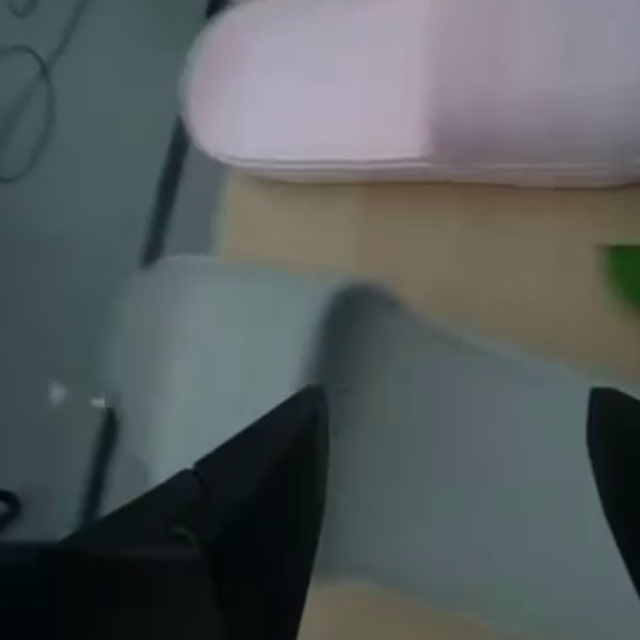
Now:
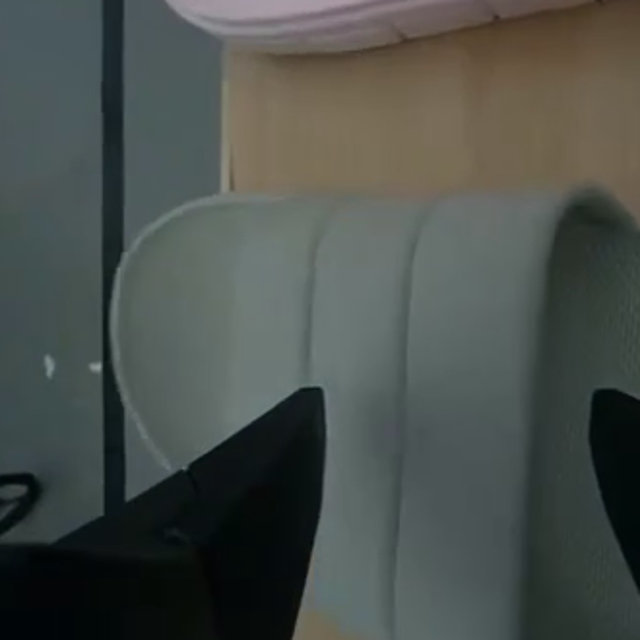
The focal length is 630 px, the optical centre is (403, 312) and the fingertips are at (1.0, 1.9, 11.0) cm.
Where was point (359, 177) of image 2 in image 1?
[292, 263]
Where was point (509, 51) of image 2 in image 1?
[385, 201]
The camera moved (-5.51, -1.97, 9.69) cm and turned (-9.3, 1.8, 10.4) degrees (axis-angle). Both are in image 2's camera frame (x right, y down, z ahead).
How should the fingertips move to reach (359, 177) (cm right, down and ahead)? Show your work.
Match in image 1: (292, 263)
Lens distortion: small
With the camera's turn undone = (292, 263) rotated by (9.3, -1.8, -10.4) degrees = (252, 181)
Shift in x = 252 - 359 = -107 px
Pixels from centre = 252 - 403 = -151 px
Depth = (focal length × move right - pixels from centre × move ahead) / shift = (630 × (-5.51) - (-151) × 9.69) / (-107) = (-3471.3 - (-1463.19)) / (-107) = -2008.11 / (-107) = 18.8 cm
Right of the camera = (x - centre x) × depth / focal length = (359 - 403) × 18.8 / 630 = -1.3 cm
Down from the camera = (y - centre y) × depth / focal length = (177 - 312) × 18.8 / 630 = -4.0 cm
From the fingertips = (right, down, depth) - fingertips = (-1.3, -4.0, 18.8) - (1.0, 1.9, 11.0) = (-2.3, -5.9, 7.8) cm
Would the fingertips close on that exact spot? no
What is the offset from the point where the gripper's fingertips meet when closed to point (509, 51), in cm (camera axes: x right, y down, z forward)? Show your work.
Match in image 1: (385, 201)
Lens distortion: small
With the camera's turn undone = (385, 201) rotated by (9.3, -1.8, -10.4) degrees = (334, 99)
Shift in x = 334 - 509 = -175 px
Pixels from centre = 334 - 403 = -69 px
Depth = (focal length × move right - pixels from centre × move ahead) / shift = (630 × (-5.51) - (-69) × 9.69) / (-175) = (-3471.3 - (-668.61)) / (-175) = -2802.69 / (-175) = 16.0 cm
Right of the camera = (x - centre x) × depth / focal length = (509 - 403) × 16.0 / 630 = 2.7 cm
Down from the camera = (y - centre y) × depth / focal length = (51 - 312) × 16.0 / 630 = -6.6 cm
From the fingertips = (right, down, depth) - fingertips = (2.7, -6.6, 16.0) - (1.0, 1.9, 11.0) = (1.7, -8.5, 5.0) cm
Would the fingertips close on that exact spot? no
